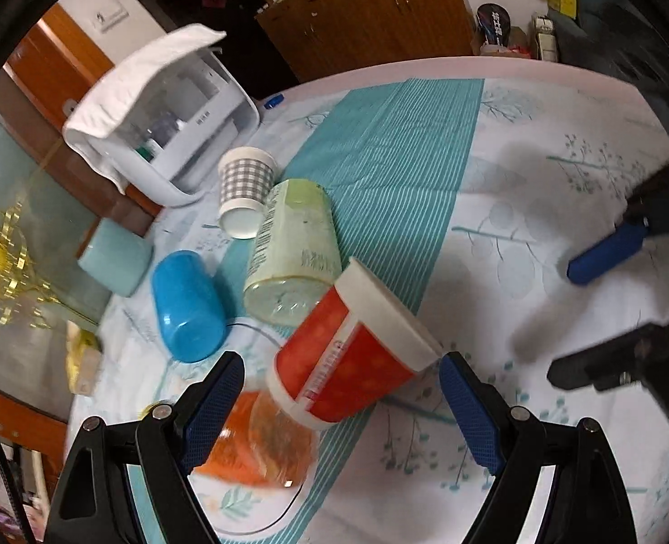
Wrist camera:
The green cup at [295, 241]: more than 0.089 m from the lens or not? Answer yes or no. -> yes
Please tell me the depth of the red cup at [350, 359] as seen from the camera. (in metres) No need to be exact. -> 0.11 m
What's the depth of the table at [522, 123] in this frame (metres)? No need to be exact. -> 0.21 m
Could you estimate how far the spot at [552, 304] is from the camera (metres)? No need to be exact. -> 0.13 m
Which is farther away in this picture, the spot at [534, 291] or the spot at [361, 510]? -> the spot at [534, 291]
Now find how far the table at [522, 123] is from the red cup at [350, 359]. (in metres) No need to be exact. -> 0.29 m
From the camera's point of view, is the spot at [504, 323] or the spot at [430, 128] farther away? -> the spot at [430, 128]
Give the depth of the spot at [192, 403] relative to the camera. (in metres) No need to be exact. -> 0.07 m
